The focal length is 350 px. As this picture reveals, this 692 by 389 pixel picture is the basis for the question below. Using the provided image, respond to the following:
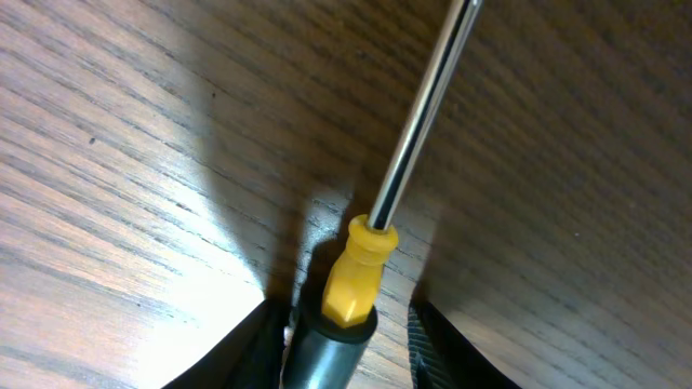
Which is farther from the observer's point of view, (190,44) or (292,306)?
(292,306)

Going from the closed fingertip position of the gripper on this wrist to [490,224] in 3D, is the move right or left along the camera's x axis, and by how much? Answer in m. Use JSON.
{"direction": "right", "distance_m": 0.034}

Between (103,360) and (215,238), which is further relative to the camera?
(103,360)

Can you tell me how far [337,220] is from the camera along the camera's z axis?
3.19 inches

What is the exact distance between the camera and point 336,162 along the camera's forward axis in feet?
0.242

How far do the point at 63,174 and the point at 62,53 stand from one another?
1.05 inches

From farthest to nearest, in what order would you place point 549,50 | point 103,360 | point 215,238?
point 103,360, point 215,238, point 549,50

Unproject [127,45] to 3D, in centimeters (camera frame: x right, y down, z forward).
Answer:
(-4.0, -2.7, 6.3)

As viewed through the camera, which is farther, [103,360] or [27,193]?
[103,360]

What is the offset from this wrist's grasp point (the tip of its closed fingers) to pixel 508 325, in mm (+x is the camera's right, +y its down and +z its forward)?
(46, 3, 2)

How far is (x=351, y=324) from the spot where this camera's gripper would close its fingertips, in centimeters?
1.9

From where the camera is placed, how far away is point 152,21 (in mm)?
61

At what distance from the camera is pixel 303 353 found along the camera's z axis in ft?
0.267

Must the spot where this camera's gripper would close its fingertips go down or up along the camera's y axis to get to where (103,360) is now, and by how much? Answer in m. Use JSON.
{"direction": "down", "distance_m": 0.018}

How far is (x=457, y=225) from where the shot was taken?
0.081 metres

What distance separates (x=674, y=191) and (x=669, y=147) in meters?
0.012

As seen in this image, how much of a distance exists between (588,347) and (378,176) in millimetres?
84

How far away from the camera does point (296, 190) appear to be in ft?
0.253

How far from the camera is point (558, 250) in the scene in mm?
84

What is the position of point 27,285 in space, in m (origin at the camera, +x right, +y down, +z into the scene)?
(-0.086, 0.024, 0.093)

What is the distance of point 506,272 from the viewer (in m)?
0.088

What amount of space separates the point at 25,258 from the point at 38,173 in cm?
2.8

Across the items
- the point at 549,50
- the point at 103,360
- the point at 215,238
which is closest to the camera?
the point at 549,50

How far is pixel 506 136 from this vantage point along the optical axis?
0.070 metres

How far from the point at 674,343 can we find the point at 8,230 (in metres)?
0.180

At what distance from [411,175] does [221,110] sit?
0.041 metres

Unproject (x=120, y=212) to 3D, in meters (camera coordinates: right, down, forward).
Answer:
(-0.053, 0.004, 0.081)
